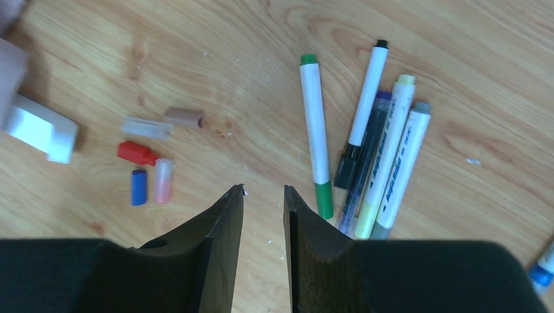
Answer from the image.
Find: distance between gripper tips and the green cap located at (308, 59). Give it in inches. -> The gap from the gripper tips to the green cap located at (308, 59) is around 3.9 in.
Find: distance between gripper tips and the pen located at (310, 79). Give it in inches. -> The gap from the gripper tips to the pen located at (310, 79) is around 3.5 in.
